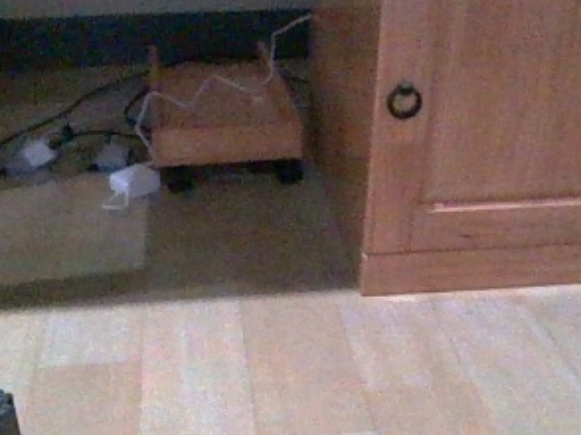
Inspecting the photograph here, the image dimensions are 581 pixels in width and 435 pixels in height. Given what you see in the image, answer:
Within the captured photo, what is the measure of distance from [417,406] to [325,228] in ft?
1.346

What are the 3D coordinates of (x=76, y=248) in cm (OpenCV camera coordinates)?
(-32.7, 4.7, 119.2)

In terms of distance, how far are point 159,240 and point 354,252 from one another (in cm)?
30.7

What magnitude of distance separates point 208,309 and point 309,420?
0.244 m

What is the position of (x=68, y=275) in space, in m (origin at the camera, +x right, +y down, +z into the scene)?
(-0.321, 0.085, 1.126)

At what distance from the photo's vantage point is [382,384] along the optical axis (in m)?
0.924

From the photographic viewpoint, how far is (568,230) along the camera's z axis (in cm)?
107.3

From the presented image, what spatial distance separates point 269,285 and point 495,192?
329 mm

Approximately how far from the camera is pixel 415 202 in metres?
1.036

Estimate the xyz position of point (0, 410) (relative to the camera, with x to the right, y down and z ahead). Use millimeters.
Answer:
(-35, 23, 93)

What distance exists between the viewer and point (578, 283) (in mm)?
1102

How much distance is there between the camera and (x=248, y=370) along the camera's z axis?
94.3 centimetres

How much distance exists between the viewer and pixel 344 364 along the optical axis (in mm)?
955

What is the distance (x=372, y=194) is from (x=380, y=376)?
0.237 m

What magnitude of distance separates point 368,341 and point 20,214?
0.638 m

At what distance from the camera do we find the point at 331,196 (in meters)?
1.286

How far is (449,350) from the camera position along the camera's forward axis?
3.208 ft

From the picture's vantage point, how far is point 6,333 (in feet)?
3.306
